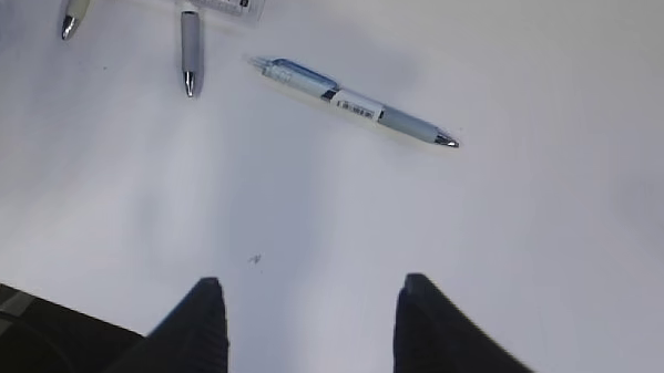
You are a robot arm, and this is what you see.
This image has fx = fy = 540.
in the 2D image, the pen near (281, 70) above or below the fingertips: Above
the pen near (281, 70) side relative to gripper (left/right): Left
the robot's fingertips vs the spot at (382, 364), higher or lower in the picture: Higher
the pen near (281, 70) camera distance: 0.359 m
